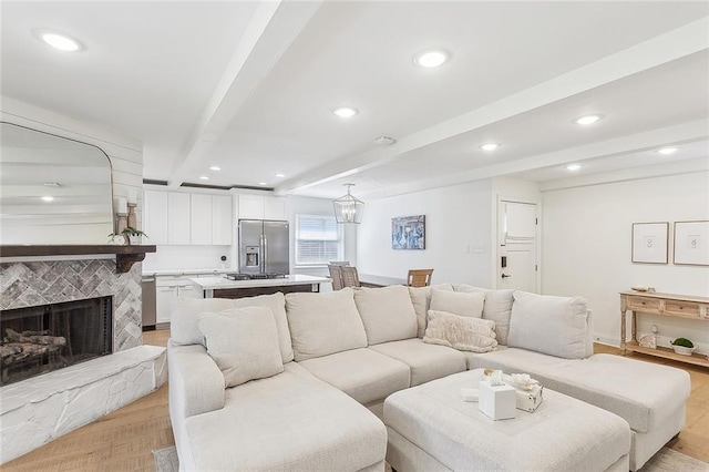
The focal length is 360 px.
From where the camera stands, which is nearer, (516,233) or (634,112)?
(634,112)

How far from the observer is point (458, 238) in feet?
18.3

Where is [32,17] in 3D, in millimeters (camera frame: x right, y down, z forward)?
(-1533, -1042, 1728)

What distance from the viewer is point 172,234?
238 inches

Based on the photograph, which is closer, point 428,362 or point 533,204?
point 428,362

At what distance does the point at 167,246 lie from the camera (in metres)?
6.25

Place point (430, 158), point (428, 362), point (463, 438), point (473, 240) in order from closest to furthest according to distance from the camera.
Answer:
1. point (463, 438)
2. point (428, 362)
3. point (430, 158)
4. point (473, 240)

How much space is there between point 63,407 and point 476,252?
15.7 ft

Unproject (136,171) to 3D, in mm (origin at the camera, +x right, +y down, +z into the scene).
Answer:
(-2250, -670, 3748)

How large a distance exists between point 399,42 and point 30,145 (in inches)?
114

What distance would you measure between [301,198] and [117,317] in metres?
4.46

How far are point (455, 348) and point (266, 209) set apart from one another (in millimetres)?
4617

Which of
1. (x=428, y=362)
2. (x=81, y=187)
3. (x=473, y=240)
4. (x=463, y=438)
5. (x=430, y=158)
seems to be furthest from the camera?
(x=473, y=240)

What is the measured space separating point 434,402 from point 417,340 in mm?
1286

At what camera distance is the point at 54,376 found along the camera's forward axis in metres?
2.74

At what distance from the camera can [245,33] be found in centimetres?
184

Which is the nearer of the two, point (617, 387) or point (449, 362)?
point (617, 387)

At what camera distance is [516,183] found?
210 inches

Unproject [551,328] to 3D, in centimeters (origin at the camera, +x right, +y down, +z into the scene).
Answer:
(152, 72, 281)

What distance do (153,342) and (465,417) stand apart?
4.40 metres

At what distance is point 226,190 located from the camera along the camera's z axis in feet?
21.5

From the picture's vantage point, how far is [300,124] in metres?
3.19

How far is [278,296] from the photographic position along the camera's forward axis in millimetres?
2832
